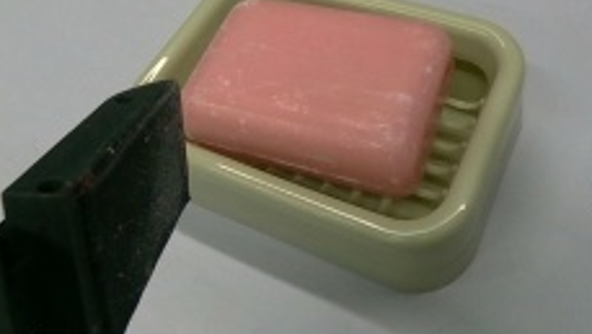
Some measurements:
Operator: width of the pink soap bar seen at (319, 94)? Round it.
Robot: ~5 cm
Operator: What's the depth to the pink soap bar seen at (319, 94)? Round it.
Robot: ~16 cm
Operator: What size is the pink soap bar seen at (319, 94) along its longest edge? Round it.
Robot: ~8 cm
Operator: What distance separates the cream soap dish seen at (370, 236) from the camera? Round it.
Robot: ~15 cm
